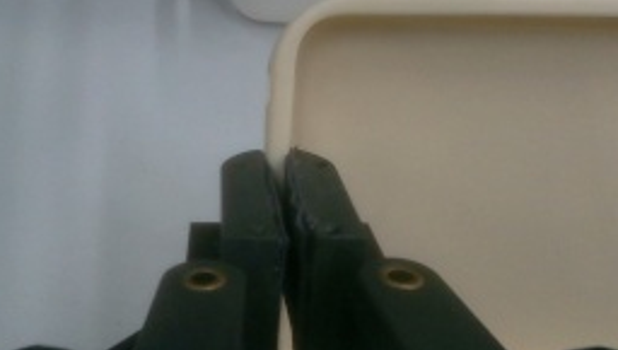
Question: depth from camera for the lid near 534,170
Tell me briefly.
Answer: About 108 mm from the camera.

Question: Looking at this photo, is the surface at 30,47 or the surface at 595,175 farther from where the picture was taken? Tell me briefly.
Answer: The farther one is the surface at 30,47.

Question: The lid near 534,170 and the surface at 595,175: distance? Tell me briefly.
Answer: Around 12 mm, point to point.

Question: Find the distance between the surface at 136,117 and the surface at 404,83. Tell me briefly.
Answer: I get 151 mm.

